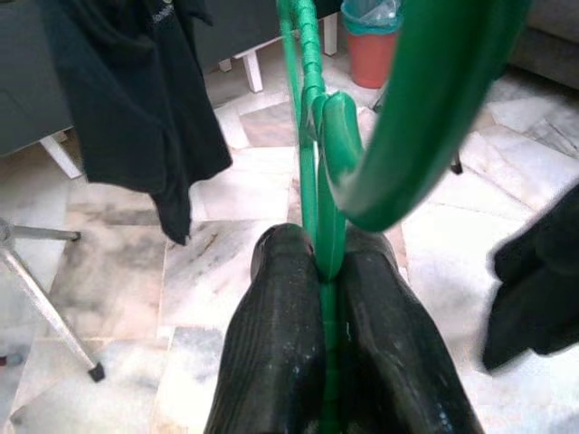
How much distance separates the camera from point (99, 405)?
74.7cm

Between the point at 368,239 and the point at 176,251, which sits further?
the point at 176,251

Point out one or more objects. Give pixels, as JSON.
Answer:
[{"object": "green hanger", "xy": [313, 136]}]

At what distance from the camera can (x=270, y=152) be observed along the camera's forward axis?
117.8cm

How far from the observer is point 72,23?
434 mm

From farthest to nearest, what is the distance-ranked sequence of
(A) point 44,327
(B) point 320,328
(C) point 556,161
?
(C) point 556,161 > (A) point 44,327 > (B) point 320,328

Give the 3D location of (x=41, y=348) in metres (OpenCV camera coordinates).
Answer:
(-0.595, 0.305, 0.831)

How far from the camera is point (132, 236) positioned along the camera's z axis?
1.009 meters

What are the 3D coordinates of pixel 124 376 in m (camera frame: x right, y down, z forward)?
(-0.376, 0.343, 0.776)

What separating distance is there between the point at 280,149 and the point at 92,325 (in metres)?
0.715

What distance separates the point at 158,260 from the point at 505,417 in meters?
0.829

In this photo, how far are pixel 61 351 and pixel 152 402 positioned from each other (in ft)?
0.867

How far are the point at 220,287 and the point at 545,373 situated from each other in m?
0.696

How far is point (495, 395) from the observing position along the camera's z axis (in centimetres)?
69.9

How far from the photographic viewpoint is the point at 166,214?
0.777 m

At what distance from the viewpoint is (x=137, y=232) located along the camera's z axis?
1.014m

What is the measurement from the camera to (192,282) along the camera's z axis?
900mm

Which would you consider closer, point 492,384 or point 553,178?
point 492,384
